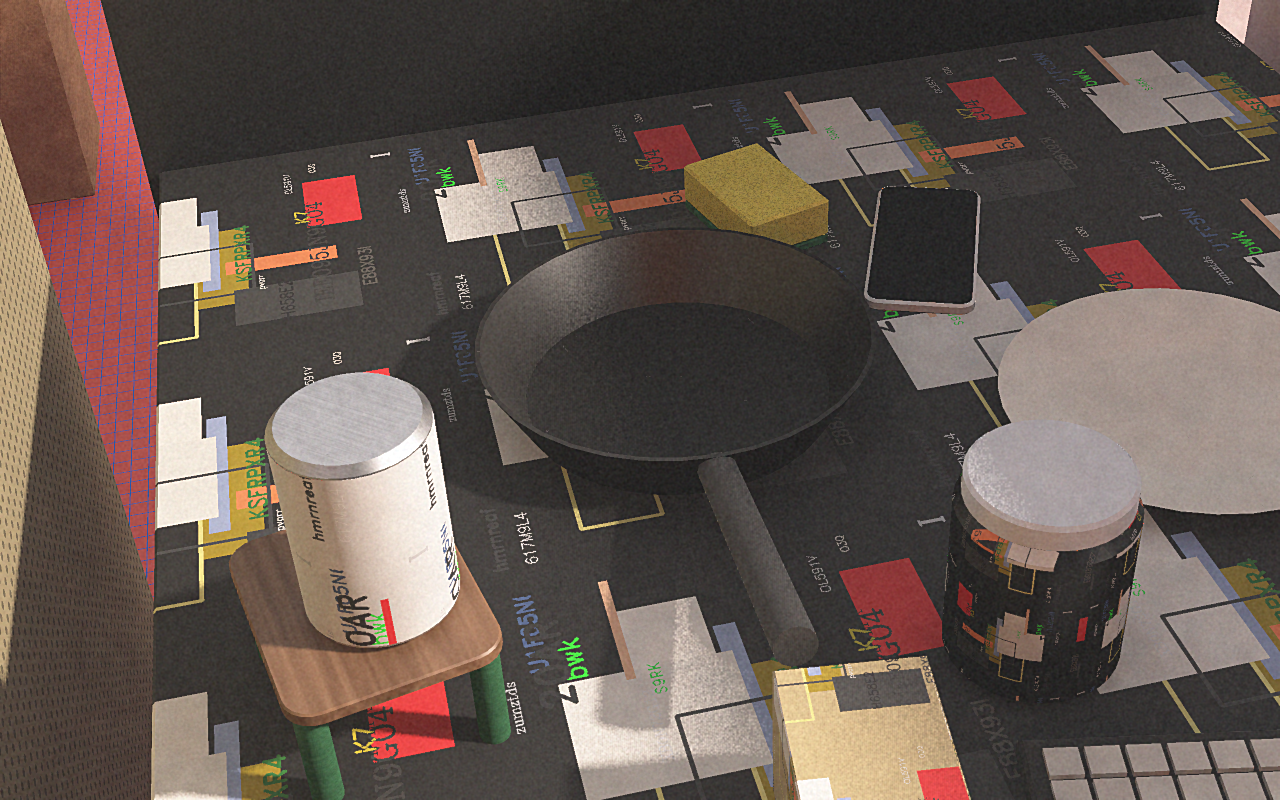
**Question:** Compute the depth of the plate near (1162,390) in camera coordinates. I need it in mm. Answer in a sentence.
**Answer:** It's about 997 millimetres away.

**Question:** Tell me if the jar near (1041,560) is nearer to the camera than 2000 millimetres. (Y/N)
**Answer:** Y

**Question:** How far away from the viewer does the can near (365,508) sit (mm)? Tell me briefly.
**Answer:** Around 718 millimetres.

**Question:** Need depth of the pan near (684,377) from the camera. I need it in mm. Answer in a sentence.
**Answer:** The depth is 1032 millimetres.

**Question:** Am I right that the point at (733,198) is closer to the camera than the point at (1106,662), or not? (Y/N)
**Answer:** N

